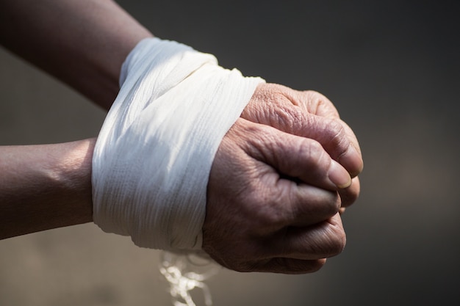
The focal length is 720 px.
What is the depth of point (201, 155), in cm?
38.2
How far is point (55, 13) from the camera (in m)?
0.497
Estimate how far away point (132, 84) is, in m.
0.430
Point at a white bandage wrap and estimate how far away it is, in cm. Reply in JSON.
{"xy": [164, 144], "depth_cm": 38.6}
